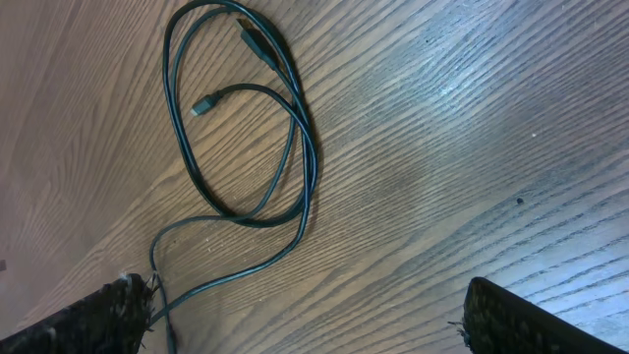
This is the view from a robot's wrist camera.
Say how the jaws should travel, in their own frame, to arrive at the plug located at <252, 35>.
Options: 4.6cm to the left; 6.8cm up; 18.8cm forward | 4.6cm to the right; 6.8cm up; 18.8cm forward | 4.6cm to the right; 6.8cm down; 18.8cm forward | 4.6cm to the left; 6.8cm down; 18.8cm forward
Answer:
4.6cm to the left; 6.8cm up; 18.8cm forward
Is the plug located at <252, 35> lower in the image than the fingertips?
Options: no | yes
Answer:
no
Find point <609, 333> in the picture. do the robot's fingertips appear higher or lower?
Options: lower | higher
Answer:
higher
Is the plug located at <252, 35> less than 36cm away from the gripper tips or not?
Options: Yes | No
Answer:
Yes
